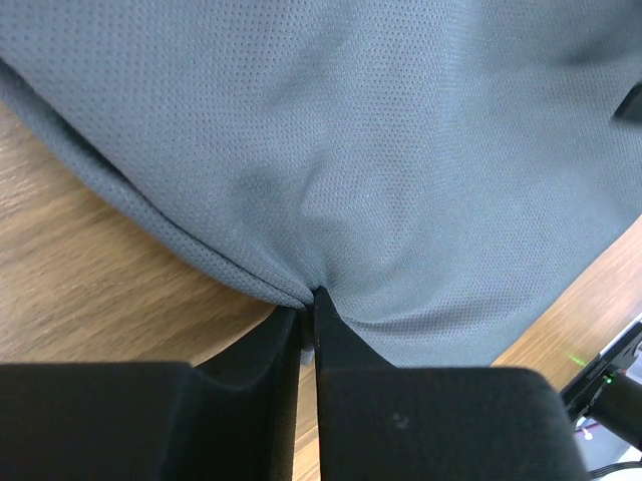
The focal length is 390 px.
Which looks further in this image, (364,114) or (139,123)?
(364,114)

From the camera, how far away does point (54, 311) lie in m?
0.107

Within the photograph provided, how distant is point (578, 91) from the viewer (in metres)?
0.148

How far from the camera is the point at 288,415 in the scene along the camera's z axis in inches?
3.79

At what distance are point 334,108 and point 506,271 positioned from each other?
10.0 cm

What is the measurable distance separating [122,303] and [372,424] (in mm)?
107

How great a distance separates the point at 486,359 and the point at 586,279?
0.190 meters

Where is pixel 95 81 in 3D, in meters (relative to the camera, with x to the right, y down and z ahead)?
(-0.043, -0.031, 0.074)

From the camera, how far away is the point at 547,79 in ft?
0.481

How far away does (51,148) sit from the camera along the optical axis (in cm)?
8.2

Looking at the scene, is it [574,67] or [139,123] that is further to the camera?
[574,67]

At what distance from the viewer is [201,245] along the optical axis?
10.6 centimetres

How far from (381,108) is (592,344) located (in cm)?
40.9

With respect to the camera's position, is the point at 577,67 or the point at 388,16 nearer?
the point at 388,16

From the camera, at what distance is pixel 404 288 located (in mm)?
152

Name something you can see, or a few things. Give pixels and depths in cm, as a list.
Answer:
- t-shirt [401, 169]: 13.0 cm

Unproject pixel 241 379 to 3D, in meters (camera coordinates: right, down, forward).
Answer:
(-0.014, 0.022, 0.066)

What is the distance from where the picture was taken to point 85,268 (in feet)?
0.350
